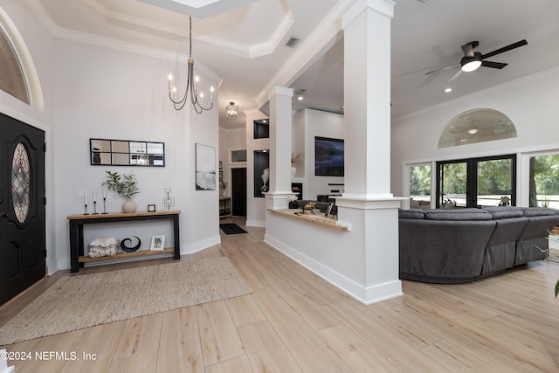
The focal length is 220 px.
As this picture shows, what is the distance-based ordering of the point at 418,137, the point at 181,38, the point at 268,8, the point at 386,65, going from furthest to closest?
1. the point at 418,137
2. the point at 181,38
3. the point at 268,8
4. the point at 386,65

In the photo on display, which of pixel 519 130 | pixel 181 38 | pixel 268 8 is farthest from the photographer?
pixel 519 130

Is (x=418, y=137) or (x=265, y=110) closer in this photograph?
(x=265, y=110)

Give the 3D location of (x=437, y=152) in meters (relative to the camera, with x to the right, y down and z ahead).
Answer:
(4.43, -0.96, 6.27)

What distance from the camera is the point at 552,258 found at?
3629 millimetres

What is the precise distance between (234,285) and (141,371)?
1.26 metres

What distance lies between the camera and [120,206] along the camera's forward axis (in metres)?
3.47

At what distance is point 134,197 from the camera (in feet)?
11.6

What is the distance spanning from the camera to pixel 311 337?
5.64ft

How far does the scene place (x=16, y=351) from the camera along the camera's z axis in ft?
5.19

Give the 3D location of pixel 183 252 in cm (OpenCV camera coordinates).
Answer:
(-164, 114, 382)

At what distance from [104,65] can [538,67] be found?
7.66 meters

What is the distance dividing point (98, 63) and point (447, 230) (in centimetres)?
526

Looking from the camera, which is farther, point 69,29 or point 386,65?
point 69,29

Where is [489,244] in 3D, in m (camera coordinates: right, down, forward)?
(2.55, 0.70, 2.71)

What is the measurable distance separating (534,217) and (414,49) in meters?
2.94

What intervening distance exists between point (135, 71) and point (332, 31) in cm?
308

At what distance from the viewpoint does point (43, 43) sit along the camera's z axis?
292 cm

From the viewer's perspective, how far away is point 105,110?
340 centimetres

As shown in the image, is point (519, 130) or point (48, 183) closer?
point (48, 183)

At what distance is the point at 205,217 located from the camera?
13.9 feet

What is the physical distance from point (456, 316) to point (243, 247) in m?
3.19

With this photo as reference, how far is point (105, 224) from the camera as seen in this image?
3.38 meters
